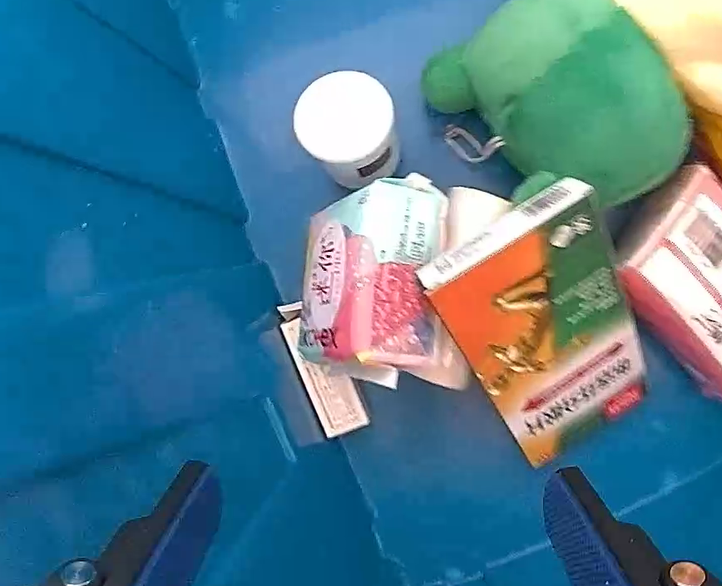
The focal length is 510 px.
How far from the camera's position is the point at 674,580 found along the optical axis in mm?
65

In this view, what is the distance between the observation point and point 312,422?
24.9 centimetres

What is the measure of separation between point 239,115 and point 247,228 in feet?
0.215

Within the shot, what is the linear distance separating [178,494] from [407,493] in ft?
0.635

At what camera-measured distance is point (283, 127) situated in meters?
0.267

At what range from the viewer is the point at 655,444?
0.810 feet

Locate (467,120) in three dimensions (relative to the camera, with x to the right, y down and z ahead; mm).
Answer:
(55, -91, 254)

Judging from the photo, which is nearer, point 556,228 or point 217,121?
point 556,228

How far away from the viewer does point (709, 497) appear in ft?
0.725

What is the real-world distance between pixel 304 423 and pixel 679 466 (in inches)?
8.50

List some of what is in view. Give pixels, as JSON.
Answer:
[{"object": "white jar", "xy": [344, 120]}]

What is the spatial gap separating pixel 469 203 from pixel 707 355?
0.472 feet

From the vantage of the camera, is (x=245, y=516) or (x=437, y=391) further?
(x=437, y=391)

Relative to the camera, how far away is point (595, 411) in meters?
0.241

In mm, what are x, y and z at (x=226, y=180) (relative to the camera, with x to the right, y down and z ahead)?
(-71, -60, 261)

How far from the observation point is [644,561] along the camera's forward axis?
0.238ft

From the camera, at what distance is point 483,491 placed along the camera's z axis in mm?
260
